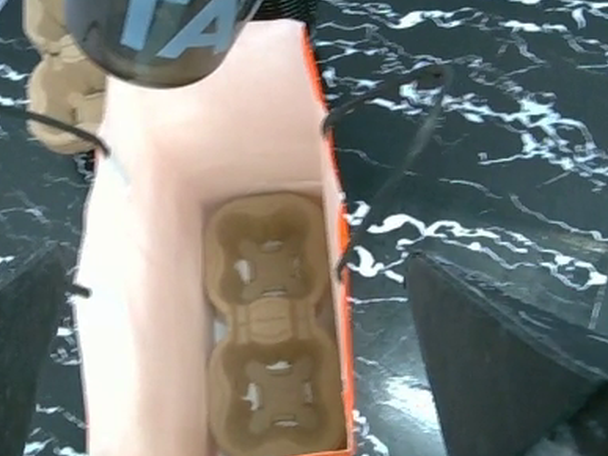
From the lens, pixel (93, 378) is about 274 mm away.
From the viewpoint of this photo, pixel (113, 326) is 304 mm away.
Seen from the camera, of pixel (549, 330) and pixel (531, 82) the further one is pixel (531, 82).
